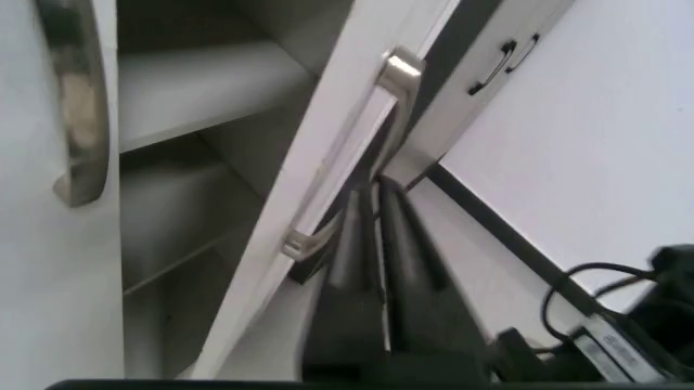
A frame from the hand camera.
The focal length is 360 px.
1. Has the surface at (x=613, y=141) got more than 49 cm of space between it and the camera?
yes
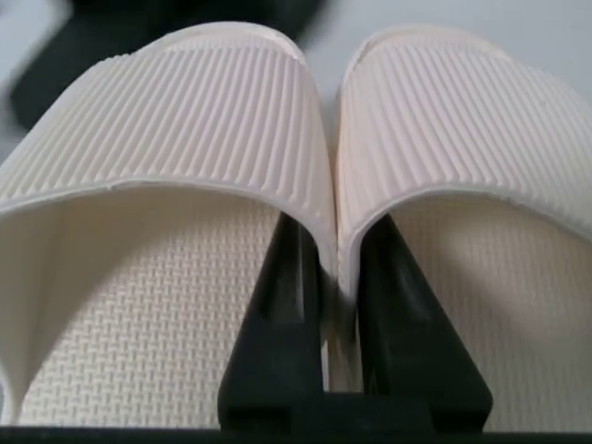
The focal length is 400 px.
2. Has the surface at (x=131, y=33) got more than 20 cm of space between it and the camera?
yes
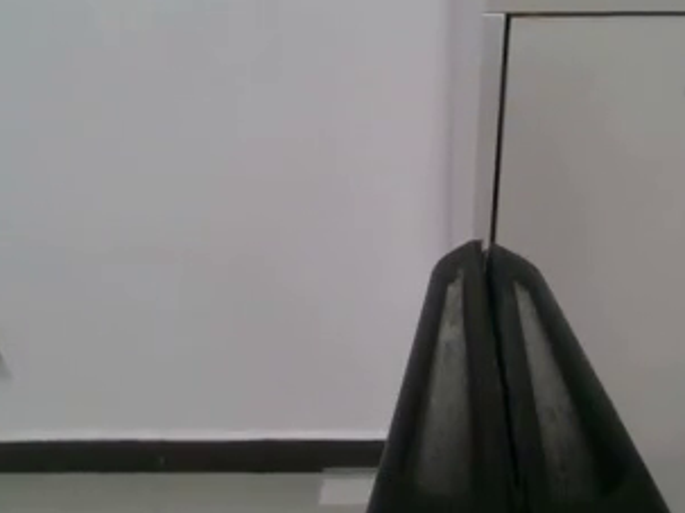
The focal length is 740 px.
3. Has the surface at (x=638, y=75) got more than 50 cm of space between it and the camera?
no
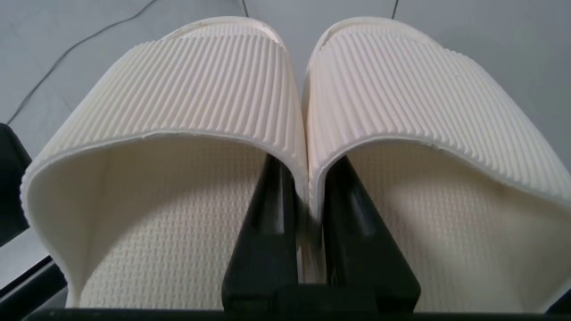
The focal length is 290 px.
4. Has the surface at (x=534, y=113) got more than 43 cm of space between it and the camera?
no
